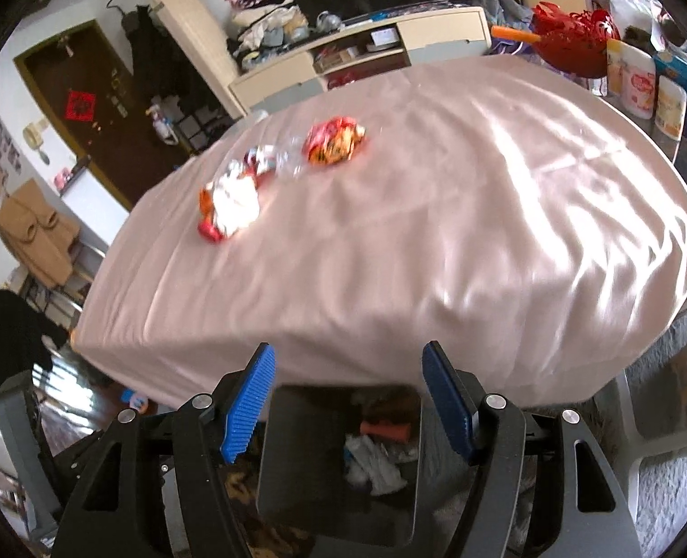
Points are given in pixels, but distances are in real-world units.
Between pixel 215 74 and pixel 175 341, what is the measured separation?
1607mm

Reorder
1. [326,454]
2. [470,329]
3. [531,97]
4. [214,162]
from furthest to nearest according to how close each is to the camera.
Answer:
[214,162] > [326,454] > [531,97] > [470,329]

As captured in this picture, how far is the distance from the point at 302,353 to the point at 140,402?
0.900 m

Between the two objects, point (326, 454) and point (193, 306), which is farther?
point (326, 454)

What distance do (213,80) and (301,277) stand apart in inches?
64.17

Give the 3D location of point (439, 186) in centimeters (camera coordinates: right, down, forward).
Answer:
(7.6, -7.4, 20.3)

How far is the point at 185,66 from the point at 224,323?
84.70 inches

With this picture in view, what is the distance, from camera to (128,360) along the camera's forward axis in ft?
1.009

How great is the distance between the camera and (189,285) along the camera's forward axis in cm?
26.4

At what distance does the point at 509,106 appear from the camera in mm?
237

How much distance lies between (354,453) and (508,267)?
0.431 metres

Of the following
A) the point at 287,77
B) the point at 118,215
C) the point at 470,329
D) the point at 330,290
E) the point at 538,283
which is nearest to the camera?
the point at 538,283

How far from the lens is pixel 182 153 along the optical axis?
6.276 ft

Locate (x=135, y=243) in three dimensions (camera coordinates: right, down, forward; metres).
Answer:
(-0.424, -0.072, 0.446)

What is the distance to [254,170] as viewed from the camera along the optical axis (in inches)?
12.67

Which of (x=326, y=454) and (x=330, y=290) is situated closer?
(x=330, y=290)

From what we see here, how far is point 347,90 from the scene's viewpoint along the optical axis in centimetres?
44.5

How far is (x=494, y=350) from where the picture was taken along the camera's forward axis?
0.604ft

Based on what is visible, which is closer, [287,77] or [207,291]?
[207,291]

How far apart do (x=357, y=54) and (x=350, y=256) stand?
1619mm

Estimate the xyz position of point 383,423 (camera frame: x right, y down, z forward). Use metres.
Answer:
(0.071, 0.257, 0.442)

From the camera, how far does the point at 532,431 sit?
0.060 meters

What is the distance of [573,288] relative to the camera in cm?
13.1
